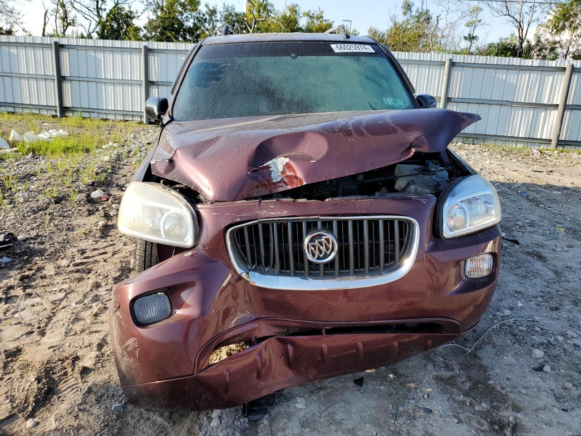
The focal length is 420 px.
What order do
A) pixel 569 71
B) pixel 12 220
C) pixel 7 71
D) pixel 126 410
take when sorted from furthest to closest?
1. pixel 7 71
2. pixel 569 71
3. pixel 12 220
4. pixel 126 410

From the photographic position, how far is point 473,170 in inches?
87.5

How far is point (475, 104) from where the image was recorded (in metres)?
11.5

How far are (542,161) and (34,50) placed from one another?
48.2 feet

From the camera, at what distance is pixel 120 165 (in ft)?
22.6

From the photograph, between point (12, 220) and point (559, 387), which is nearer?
point (559, 387)

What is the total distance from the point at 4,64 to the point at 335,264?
15769 mm

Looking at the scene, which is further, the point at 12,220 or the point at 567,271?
the point at 12,220

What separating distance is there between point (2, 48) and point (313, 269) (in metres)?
15.8

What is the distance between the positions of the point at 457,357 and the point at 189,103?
2.32 meters

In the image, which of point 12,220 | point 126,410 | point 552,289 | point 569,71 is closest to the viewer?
point 126,410

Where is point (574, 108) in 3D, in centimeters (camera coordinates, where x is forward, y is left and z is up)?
(1098, -744, 286)

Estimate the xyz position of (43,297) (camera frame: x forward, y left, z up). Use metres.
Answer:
(3.01, 1.77, -0.57)

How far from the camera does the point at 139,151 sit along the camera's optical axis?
8109 millimetres

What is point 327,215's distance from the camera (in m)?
1.62

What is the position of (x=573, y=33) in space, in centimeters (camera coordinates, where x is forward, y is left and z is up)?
(2047, -1384, 901)

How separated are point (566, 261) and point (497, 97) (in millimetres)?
8915

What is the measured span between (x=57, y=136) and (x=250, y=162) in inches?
335

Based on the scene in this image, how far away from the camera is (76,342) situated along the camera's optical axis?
2500 mm

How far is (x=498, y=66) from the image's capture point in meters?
11.2

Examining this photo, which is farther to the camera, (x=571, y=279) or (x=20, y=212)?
(x=20, y=212)

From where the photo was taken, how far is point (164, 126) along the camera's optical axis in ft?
8.77

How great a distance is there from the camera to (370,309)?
65.5 inches
